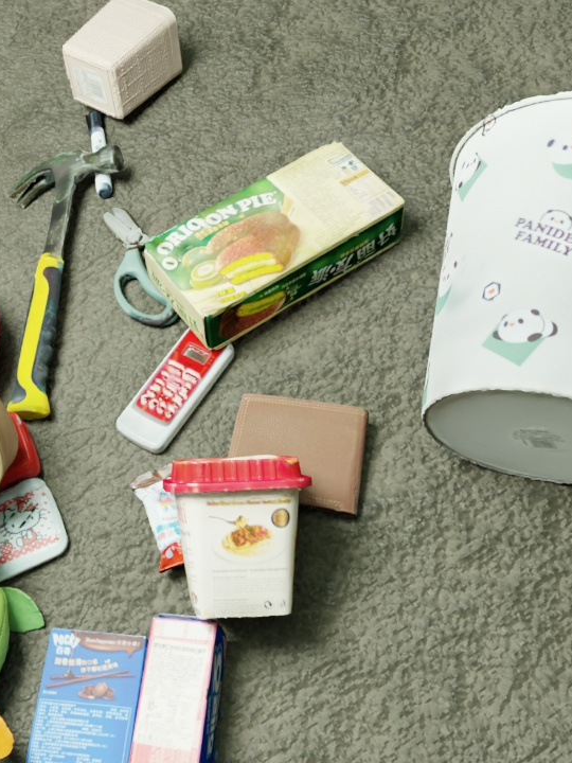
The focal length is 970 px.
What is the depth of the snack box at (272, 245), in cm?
96.5
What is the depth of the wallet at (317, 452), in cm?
87.7
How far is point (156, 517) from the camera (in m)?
0.855
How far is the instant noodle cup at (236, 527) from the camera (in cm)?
79.4
